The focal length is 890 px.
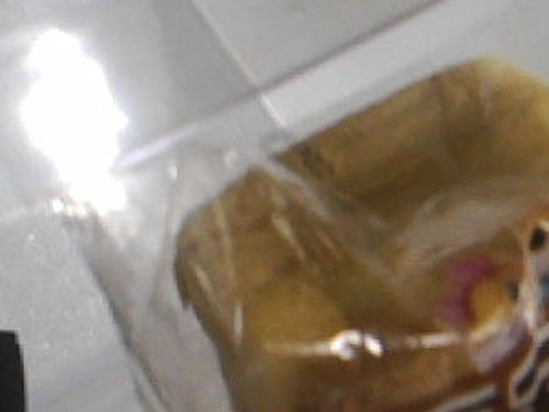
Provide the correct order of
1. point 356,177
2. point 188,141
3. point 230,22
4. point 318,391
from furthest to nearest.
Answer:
1. point 230,22
2. point 188,141
3. point 356,177
4. point 318,391

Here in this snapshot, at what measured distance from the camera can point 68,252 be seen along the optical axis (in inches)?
11.93

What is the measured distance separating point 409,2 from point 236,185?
0.835 feet

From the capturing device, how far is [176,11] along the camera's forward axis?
1.148 feet

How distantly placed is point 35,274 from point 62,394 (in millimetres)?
41

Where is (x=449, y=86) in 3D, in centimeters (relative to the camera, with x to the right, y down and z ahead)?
(3.2, -2.2, 16.0)

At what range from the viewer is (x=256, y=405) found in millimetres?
120

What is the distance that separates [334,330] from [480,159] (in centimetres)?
4.4

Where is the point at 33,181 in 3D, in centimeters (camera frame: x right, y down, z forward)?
(-8.3, -0.9, 31.2)

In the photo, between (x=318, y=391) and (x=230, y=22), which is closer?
(x=318, y=391)

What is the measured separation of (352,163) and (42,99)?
0.204 meters

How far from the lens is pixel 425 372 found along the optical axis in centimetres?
11.1

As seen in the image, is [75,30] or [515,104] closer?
[515,104]

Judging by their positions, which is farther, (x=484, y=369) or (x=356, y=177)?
(x=356, y=177)

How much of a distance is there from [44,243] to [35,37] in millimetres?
83

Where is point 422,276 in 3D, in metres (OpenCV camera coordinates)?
(0.019, 0.009, 0.117)

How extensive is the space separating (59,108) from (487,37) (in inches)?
6.95

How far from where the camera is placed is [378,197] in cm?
13.8

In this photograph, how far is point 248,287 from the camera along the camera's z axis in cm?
12.2

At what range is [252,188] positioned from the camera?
0.137m

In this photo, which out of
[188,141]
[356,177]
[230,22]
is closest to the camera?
[356,177]

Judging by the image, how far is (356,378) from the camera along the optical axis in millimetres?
111

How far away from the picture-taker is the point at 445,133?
0.150 meters
